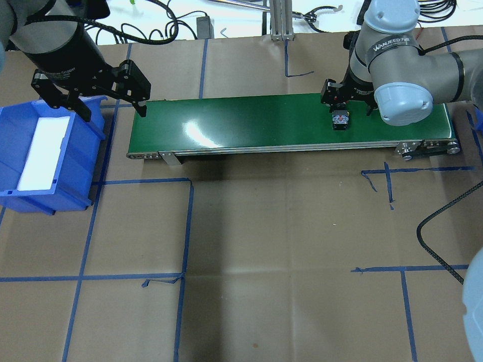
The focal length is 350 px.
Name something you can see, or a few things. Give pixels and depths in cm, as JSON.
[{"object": "black power adapter", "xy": [205, 26], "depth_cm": 121.2}, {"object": "aluminium frame post", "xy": [280, 11], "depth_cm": 97.5}]
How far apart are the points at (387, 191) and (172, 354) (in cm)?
60.4
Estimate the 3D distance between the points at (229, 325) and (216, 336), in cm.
3.4
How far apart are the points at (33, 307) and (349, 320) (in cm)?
69.8
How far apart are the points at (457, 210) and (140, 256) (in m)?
0.750
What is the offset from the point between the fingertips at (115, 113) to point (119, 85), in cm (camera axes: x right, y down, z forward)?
3.2, -3.1, -5.8
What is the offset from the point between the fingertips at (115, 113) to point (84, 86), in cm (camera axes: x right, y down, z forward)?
-0.5, -2.3, -8.2
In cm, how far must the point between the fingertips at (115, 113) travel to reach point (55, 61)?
16.2
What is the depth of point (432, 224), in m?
0.809
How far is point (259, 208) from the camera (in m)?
0.850
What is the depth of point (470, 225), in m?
0.805
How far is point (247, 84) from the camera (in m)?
1.006
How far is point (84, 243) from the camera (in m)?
0.839
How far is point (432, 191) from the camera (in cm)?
84.8
